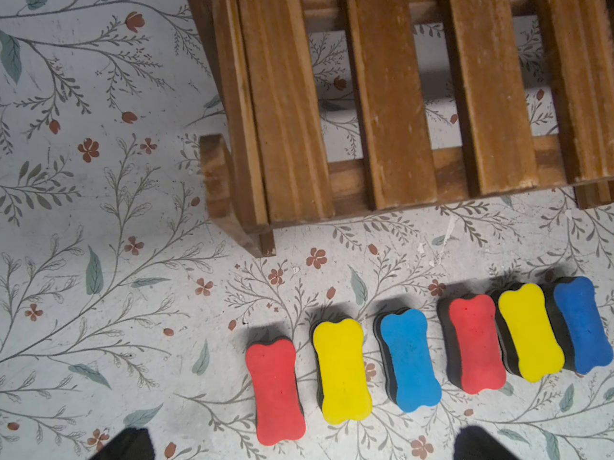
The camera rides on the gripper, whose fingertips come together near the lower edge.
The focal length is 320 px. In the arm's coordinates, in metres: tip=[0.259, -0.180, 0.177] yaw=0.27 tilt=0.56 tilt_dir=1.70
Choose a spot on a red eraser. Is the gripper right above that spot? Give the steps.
Red eraser: at (270, 359)
Where the gripper would land: (280, 351)
Error right in the picture ≈ -0.008 m
Error up in the picture ≈ -0.006 m
Picture right, in the arm's axes = (cos(yaw), sin(yaw)) = (cos(0.27), sin(0.27)) = (0.964, 0.267)
Picture up, in the arm's axes = (-sin(yaw), cos(yaw)) = (-0.267, 0.964)
Move = error right × picture right + error up × picture up = -0.008 × (0.964, 0.267) + (-0.006) × (-0.267, 0.964) = (-0.006, -0.008) m
Target = tip + move = (0.259, -0.180) + (-0.006, -0.008) = (0.253, -0.188) m
Length of the move = √((-0.006)² + (-0.008)²) = 0.010 m
Lined up (within 0.02 m)? 0.010 < 0.02, so yes
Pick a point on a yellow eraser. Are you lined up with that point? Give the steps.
Yellow eraser: at (344, 397)
Where the gripper would land: (280, 351)
Error right in the picture ≈ 0.047 m
Error up in the picture ≈ -0.033 m
Picture right, in the arm's axes = (cos(yaw), sin(yaw)) = (cos(0.27), sin(0.27)) = (0.964, 0.267)
Picture up, in the arm's axes = (-sin(yaw), cos(yaw)) = (-0.267, 0.964)
Move = error right × picture right + error up × picture up = 0.047 × (0.964, 0.267) + (-0.033) × (-0.267, 0.964) = (0.054, -0.019) m
Target = tip + move = (0.259, -0.180) + (0.054, -0.019) = (0.313, -0.199) m
Length of the move = √(0.054² + (-0.019)²) = 0.057 m
Lined up (within 0.02 m)? 0.057 ≥ 0.02, so no
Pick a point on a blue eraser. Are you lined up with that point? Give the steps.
Blue eraser: at (415, 389)
Where the gripper would land: (280, 351)
Error right in the picture ≈ 0.101 m
Error up in the picture ≈ -0.029 m
Picture right, in the arm's axes = (cos(yaw), sin(yaw)) = (cos(0.27), sin(0.27)) = (0.964, 0.267)
Picture up, in the arm's axes = (-sin(yaw), cos(yaw)) = (-0.267, 0.964)
Move = error right × picture right + error up × picture up = 0.101 × (0.964, 0.267) + (-0.029) × (-0.267, 0.964) = (0.105, -0.001) m
Target = tip + move = (0.259, -0.180) + (0.105, -0.001) = (0.364, -0.181) m
Length of the move = √(0.105² + (-0.001)²) = 0.105 m
Lined up (within 0.02 m)? 0.105 ≥ 0.02, so no
